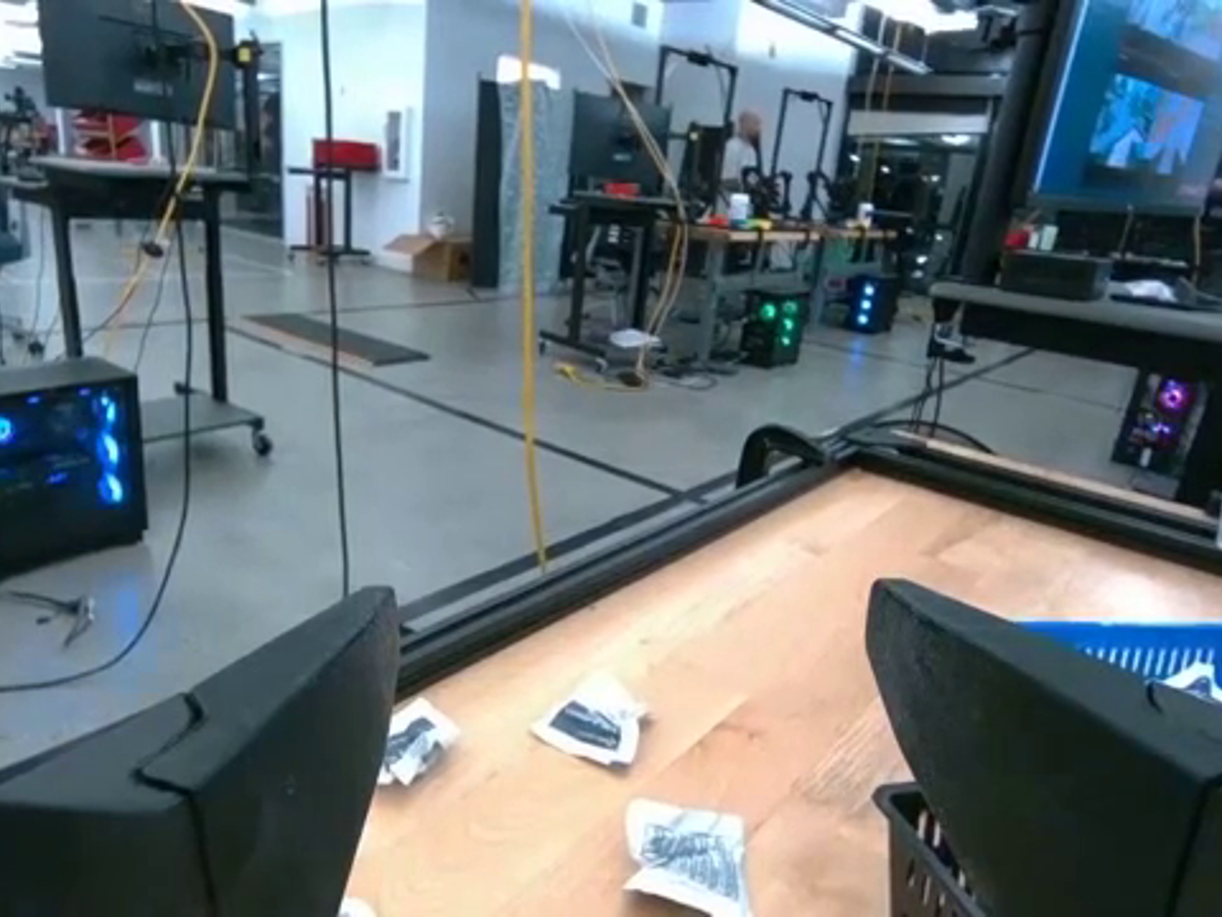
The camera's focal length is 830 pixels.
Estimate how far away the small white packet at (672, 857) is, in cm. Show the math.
Actual size: about 4.2 cm
Edges: (633, 856), (742, 860)
Apparent size = sqrt((742 - 633)^2 + (860 - 856)^2) = 109 px
Distance from the camera = focal length * actual size / apparent size = 830 * 4.2 / 109 = 32.0 cm
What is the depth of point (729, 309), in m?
3.847
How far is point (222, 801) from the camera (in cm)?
6.3
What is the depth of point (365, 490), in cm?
228.9
